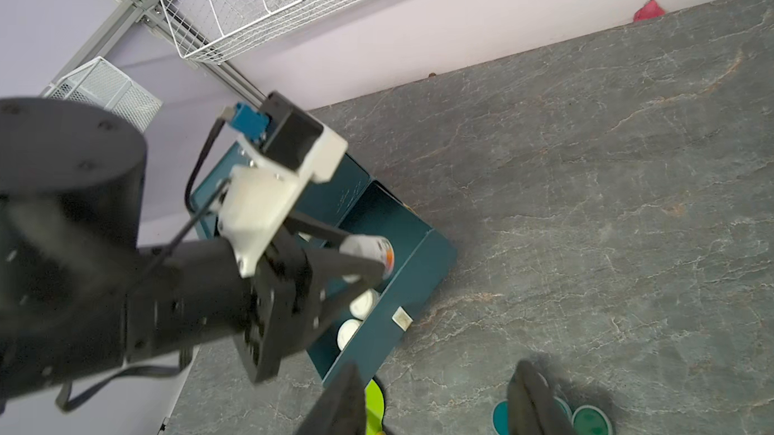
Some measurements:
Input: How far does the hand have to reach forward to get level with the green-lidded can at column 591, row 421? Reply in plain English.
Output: The along-axis distance from the fingertips to the green-lidded can at column 591, row 421 works out to 14.9 cm.
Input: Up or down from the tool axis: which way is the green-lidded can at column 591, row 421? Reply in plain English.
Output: To aim directly at the green-lidded can at column 591, row 421, the end effector must shift, in its own frame, down.
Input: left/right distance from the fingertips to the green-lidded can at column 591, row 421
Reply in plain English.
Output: Centering the tool tip on the green-lidded can at column 591, row 421 calls for a sideways translation of 14.3 cm to the right.
